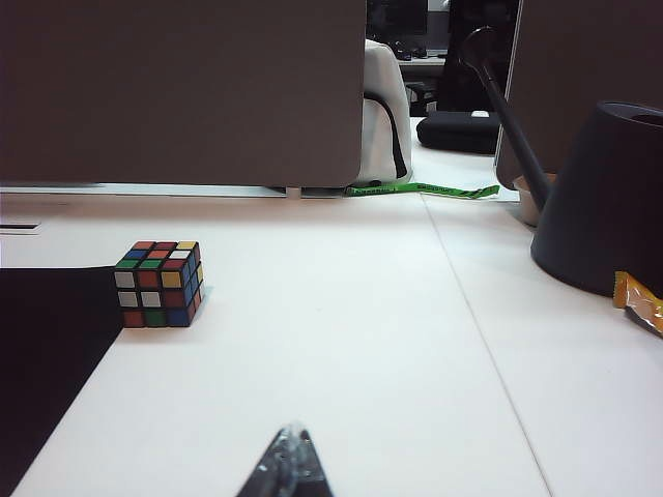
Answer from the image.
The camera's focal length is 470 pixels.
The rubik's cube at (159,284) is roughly 7.4cm across.
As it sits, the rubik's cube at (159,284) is 5.8cm tall.
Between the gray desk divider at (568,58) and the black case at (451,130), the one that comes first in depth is the gray desk divider.
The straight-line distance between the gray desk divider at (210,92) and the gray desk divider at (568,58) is 47.8cm.
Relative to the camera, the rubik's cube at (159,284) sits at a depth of 39.6cm.
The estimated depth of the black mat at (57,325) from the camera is 40.8cm.
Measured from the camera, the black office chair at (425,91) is 337.2cm away.
